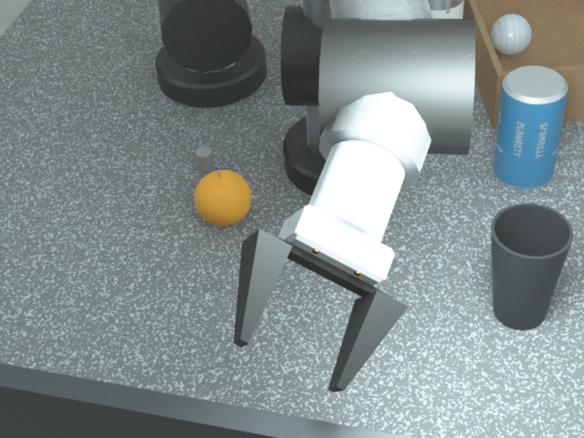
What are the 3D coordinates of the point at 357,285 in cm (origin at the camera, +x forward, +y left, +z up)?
(67.0, -4.6, -4.7)

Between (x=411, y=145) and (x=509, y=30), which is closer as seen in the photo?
(x=411, y=145)

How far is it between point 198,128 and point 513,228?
437mm

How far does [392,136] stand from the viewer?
676 millimetres

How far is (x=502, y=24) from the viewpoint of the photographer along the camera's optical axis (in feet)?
3.912

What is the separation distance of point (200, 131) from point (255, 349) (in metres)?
0.349

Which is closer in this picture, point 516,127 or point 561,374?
point 561,374

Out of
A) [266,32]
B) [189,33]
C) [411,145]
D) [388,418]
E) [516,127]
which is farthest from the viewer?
[266,32]

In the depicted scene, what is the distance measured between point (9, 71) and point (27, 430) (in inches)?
25.83

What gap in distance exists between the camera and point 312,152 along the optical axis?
1.051 meters

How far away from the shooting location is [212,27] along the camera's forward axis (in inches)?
43.93

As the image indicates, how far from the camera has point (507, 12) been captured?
51.11 inches

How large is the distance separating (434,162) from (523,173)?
0.107 metres

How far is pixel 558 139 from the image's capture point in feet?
3.288

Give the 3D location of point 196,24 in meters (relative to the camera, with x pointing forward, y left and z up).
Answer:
(1.110, 0.111, 0.228)

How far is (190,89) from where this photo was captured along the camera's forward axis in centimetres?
116.3

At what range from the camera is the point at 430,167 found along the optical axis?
107.4 centimetres
